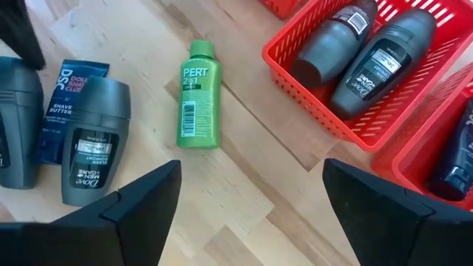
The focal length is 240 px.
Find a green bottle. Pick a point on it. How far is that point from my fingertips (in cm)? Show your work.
Where the fingertips would meet: at (259, 174), depth ≈ 10.9 cm
Green bottle: at (200, 104), depth ≈ 20.7 cm
Ahead = object depth - fingertip depth = 20.7 - 10.9 = 9.8 cm
Right of the fingertips ≈ -4.1 cm
Down from the fingertips ≈ -4.3 cm
Straight-line distance = √(ahead² + right² + down²) = √(9.8² + (-4.1)² + (-4.3)²) = 11.5 cm
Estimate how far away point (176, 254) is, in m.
0.213
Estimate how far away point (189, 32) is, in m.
0.244
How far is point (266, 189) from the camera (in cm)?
22.3
